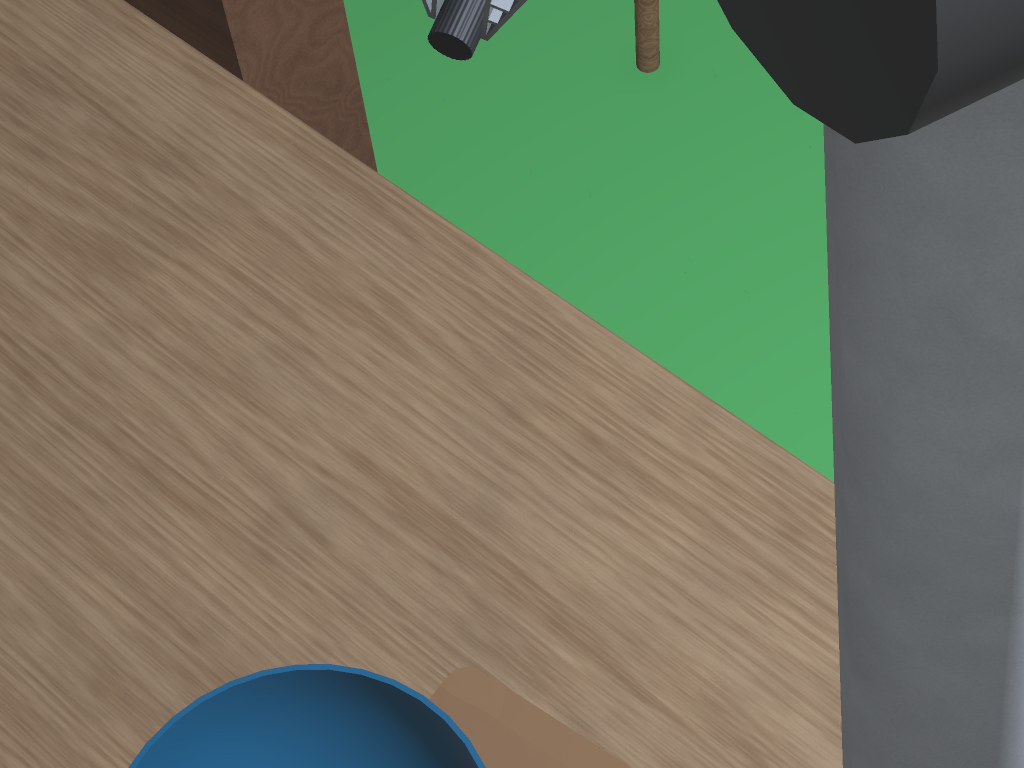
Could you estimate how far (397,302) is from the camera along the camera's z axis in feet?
3.969

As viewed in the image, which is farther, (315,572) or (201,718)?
(315,572)

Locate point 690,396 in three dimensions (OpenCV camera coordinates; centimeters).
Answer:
(9.9, 0.7, 116.1)

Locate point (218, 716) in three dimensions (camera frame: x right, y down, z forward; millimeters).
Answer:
(-142, 161, 1012)

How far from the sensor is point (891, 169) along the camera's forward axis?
44.2cm

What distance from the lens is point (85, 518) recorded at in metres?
1.146

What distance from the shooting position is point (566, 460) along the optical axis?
114.5 centimetres

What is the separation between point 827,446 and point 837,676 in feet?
3.638

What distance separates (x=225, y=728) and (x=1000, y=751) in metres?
0.503

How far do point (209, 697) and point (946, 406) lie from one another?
1.920 feet

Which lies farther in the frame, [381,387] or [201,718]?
[381,387]

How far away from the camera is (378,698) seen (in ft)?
3.318

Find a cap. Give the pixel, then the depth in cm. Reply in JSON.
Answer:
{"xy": [457, 28], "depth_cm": 84.7}

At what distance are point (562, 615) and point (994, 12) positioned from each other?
29.96 inches

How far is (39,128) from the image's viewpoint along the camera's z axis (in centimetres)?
130.0

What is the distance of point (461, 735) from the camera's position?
3.218 ft

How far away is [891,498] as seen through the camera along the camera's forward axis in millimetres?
531
